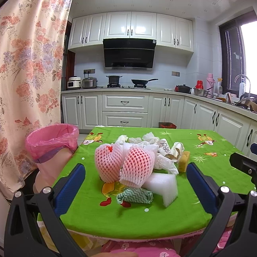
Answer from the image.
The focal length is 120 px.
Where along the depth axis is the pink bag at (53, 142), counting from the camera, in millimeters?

Roughly 353 mm

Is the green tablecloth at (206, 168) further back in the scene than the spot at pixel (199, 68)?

No

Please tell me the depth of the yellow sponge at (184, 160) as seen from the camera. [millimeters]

Roughly 334 mm

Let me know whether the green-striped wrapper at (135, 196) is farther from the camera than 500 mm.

No

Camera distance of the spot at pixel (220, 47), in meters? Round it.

Roughly 1.30 m

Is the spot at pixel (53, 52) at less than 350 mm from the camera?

No

